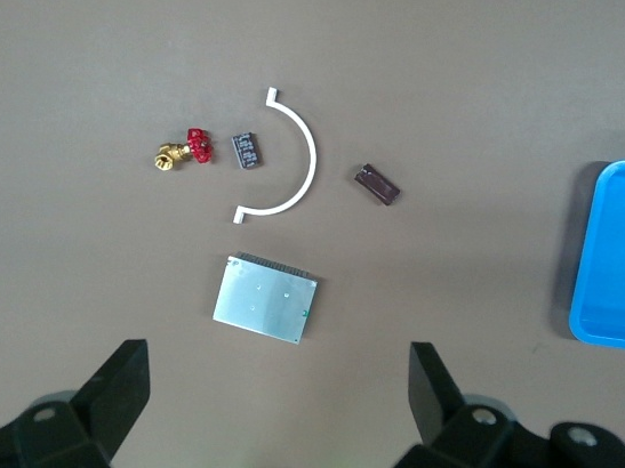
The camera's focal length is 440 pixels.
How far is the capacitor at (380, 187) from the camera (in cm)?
62.2
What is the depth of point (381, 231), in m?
0.648
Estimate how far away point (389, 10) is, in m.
0.611
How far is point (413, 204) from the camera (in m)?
0.642
